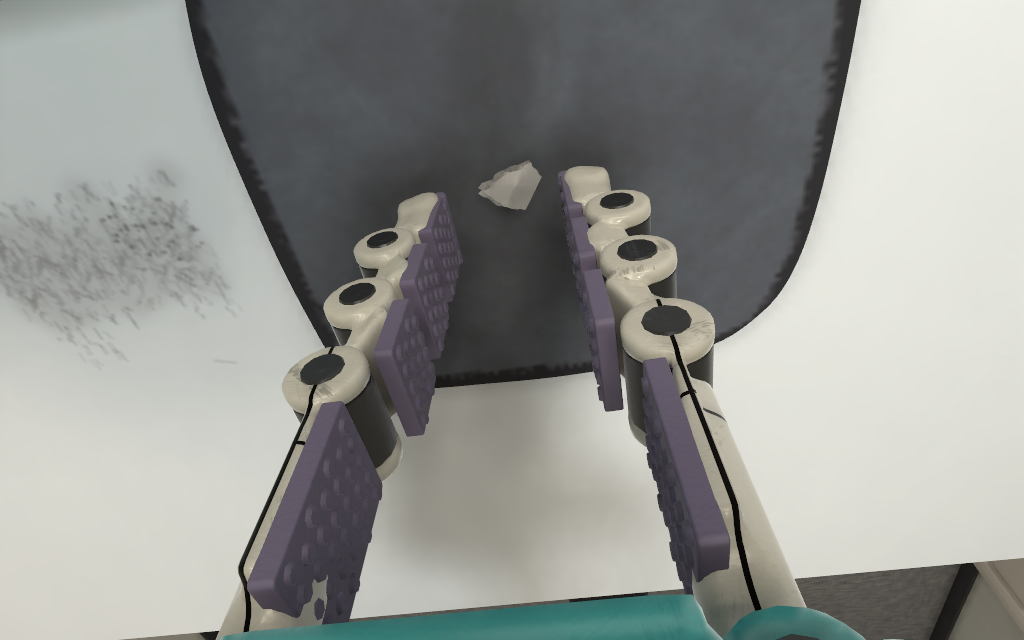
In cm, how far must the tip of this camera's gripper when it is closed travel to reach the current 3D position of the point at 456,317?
6.6

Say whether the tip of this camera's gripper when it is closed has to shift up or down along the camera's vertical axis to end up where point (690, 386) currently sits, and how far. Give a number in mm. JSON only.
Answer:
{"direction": "down", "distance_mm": 28}

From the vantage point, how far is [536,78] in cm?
16.3

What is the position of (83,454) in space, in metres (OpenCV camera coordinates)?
(-0.192, 0.060, 0.256)

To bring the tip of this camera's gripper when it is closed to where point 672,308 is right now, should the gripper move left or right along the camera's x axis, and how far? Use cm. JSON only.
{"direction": "right", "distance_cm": 2.8}

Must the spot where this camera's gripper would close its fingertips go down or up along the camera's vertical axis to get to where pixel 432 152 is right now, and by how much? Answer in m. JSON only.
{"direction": "up", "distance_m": 0.033}

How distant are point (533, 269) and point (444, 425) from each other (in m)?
0.085

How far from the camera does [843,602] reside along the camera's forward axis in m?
1.977

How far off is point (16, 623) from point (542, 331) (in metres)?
0.373

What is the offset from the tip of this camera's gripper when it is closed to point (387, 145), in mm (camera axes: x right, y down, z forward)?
(-37, -35, 26)

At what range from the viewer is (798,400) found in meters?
0.233

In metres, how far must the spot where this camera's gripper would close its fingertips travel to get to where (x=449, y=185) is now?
0.045

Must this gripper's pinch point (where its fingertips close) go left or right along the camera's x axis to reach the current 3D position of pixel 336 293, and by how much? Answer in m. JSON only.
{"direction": "left", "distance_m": 0.036}

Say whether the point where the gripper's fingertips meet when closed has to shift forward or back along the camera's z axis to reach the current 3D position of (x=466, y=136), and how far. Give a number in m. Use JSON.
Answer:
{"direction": "forward", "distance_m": 0.024}

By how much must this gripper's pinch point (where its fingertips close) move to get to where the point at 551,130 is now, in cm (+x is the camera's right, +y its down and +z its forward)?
(1.3, -3.8, 2.2)

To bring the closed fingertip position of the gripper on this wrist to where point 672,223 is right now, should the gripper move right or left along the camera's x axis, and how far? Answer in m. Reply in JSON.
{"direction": "right", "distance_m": 0.054}

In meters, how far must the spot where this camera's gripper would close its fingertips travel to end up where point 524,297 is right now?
0.057

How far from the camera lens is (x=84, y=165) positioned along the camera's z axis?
7.15 inches

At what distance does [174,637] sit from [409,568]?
2162 millimetres

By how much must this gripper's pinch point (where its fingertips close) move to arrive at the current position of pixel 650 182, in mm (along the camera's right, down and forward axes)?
(45, -25, 31)
